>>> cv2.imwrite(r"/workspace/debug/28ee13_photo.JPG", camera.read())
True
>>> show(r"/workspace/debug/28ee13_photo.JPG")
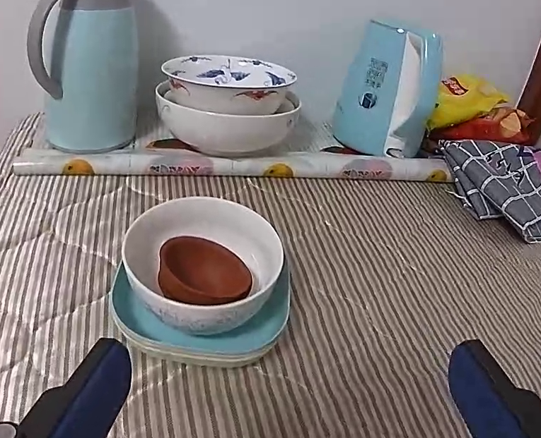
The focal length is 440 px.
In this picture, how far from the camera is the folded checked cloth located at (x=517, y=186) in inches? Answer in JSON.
{"result_in": 23.1}
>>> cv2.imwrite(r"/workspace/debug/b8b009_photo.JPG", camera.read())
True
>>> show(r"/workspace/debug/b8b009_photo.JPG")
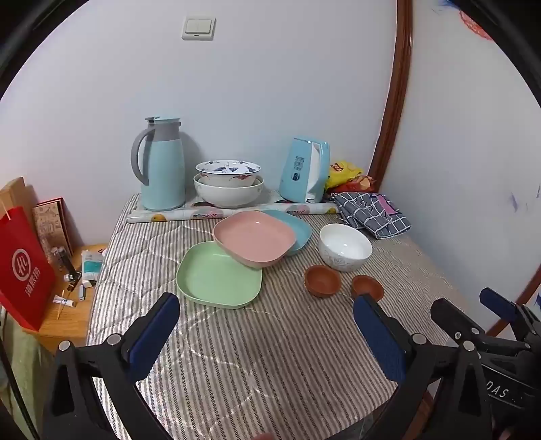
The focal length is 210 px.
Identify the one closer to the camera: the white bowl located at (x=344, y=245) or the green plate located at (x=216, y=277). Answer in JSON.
{"result": "green plate"}
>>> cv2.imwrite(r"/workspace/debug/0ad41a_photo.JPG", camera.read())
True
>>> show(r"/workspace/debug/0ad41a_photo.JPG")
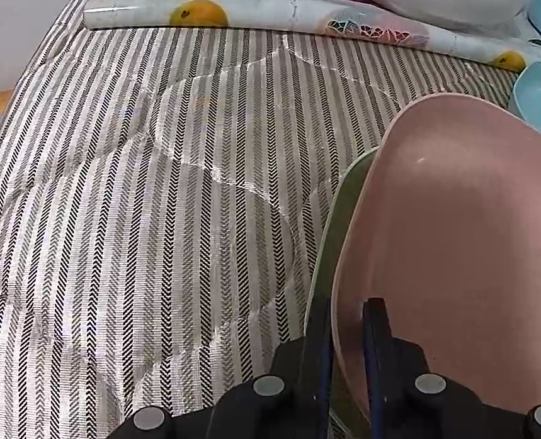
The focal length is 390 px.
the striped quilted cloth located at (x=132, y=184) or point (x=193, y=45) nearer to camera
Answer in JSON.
{"result": "striped quilted cloth located at (x=132, y=184)"}
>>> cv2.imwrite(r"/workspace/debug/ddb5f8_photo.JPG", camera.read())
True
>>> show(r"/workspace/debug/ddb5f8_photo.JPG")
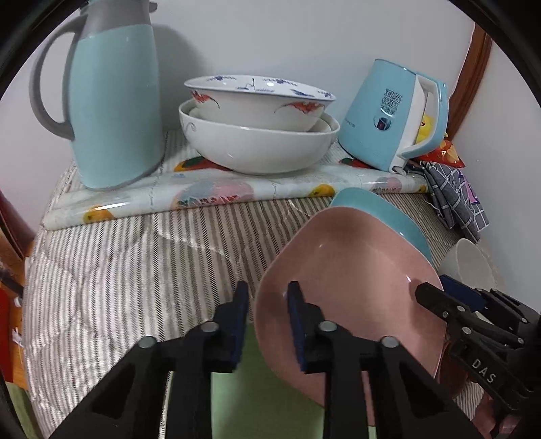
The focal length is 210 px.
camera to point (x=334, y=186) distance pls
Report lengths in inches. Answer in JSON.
{"result_in": 9.2}
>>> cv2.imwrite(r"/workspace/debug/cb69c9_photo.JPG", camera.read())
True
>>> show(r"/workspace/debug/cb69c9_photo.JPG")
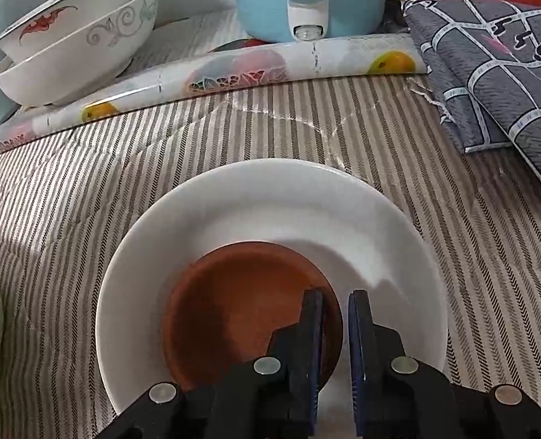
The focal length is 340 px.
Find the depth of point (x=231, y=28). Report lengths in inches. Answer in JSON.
{"result_in": 12.7}
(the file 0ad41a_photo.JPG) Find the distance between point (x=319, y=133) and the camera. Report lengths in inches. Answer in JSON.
{"result_in": 8.0}
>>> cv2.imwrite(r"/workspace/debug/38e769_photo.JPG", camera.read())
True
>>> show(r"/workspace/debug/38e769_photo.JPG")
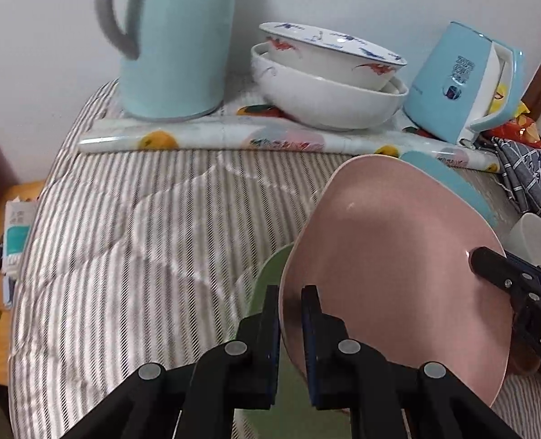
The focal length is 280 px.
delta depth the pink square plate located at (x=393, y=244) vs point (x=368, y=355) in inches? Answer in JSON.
{"result_in": 3.8}
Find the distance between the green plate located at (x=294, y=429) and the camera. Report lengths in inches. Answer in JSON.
{"result_in": 4.7}
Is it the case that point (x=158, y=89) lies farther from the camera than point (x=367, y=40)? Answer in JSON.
{"result": false}
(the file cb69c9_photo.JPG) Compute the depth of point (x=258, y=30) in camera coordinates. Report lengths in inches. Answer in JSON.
{"result_in": 10.7}
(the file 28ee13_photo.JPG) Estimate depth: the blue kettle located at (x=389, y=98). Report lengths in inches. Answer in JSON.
{"result_in": 22.8}
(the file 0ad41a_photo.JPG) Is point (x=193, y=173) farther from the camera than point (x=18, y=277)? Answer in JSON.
{"result": true}
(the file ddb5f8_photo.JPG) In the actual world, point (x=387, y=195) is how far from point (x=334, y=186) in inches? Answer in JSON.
{"result_in": 5.0}
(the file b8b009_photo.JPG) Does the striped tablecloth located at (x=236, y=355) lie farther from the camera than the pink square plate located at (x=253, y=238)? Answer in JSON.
{"result": false}
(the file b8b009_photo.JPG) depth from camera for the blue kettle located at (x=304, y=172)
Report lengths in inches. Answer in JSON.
{"result_in": 22.9}
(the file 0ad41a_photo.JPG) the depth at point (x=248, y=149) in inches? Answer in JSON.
{"result_in": 7.6}
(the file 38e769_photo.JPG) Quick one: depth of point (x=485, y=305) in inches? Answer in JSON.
{"result_in": 5.3}
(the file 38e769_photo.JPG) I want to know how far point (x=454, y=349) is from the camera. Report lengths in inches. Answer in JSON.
{"result_in": 5.1}
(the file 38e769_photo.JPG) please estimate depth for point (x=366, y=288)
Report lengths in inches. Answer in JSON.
{"result_in": 5.9}
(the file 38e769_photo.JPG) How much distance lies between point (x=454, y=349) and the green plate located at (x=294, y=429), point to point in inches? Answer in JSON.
{"result_in": 4.2}
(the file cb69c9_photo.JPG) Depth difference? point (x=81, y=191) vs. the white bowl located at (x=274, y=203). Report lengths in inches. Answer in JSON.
{"result_in": 3.5}
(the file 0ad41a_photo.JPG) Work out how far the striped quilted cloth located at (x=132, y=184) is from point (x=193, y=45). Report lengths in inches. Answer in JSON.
{"result_in": 4.4}
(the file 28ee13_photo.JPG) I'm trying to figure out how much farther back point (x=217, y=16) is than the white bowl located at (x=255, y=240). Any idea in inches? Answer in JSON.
{"result_in": 9.1}
